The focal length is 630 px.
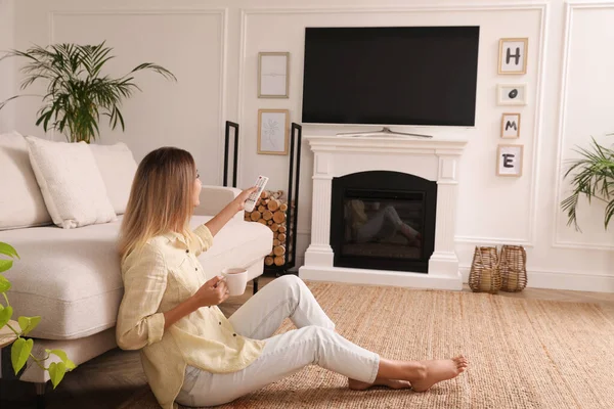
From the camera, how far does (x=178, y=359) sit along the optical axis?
1.85 metres

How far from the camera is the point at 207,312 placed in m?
1.97

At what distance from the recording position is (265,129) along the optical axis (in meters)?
4.88

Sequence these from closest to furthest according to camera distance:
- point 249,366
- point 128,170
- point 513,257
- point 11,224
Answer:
point 249,366
point 11,224
point 128,170
point 513,257

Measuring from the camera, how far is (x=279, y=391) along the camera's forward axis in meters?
2.20

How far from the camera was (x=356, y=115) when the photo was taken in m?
4.72

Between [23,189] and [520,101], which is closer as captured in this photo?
[23,189]

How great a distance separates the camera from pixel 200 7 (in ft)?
16.2

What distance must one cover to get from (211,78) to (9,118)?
173cm

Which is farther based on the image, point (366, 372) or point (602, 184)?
point (602, 184)

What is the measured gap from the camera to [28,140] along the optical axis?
277 centimetres

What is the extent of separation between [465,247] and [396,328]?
1688 millimetres

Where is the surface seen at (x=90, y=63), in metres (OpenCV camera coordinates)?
(-1.64, -1.07, 4.80)

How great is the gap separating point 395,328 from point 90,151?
1763 millimetres

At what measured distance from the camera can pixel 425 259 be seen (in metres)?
4.53

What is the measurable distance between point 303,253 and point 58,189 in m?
2.42

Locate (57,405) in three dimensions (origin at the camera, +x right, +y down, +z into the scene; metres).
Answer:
(-0.83, 0.67, 2.11)

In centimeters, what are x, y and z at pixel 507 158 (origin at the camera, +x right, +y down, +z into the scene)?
(144, -33, 455)

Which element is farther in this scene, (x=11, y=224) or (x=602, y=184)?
(x=602, y=184)

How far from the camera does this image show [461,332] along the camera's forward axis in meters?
3.13

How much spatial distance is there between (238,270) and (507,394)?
1122 mm

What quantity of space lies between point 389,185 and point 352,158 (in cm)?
33

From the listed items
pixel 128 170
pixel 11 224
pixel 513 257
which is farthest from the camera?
pixel 513 257
